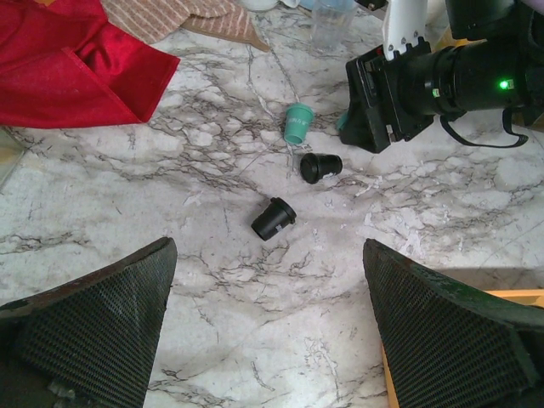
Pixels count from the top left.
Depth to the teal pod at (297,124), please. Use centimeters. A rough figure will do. The depth is 40 centimeters.
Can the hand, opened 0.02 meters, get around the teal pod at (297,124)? no
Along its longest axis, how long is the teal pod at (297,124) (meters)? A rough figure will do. Looks like 0.05 meters.
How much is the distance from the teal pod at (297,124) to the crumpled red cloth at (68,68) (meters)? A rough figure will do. Around 0.26 meters.
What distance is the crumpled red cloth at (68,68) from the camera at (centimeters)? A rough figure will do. I'd say 36 centimeters.
